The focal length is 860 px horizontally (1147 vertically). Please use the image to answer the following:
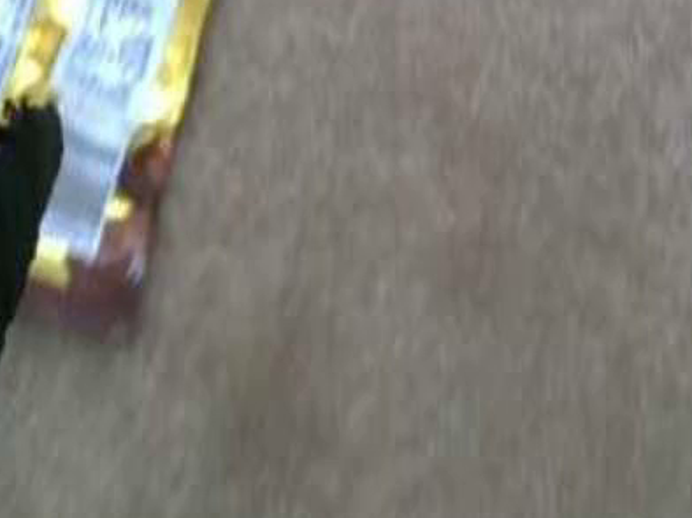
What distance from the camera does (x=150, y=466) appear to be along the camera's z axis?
25.6 centimetres

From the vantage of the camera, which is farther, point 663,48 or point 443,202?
point 663,48

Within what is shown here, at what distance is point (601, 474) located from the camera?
280 mm

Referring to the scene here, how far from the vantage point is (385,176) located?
303 mm

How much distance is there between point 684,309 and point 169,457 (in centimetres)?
18.2

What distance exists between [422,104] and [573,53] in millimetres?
69

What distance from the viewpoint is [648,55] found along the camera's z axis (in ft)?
1.130

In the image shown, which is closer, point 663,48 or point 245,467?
point 245,467

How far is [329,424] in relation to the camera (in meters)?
0.269

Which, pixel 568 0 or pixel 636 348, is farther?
pixel 568 0

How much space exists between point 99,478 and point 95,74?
10.0 centimetres

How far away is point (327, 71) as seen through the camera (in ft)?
1.028

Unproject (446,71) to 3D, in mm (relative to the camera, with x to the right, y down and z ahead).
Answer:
(39, -55, 323)

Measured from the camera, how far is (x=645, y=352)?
0.298 metres

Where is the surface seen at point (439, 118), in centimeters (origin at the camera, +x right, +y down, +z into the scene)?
(3.5, -4.0, 31.5)

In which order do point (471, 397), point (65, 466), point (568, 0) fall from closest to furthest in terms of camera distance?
1. point (65, 466)
2. point (471, 397)
3. point (568, 0)

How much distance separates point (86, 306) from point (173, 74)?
68 millimetres

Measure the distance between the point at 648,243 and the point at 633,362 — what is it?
0.038 metres

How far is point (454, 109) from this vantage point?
1.044 ft

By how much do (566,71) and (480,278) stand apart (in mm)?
83

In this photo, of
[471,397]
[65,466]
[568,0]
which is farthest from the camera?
[568,0]

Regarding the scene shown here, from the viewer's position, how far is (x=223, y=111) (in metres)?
0.300

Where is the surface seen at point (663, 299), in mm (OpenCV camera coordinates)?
(114, 10, 306)
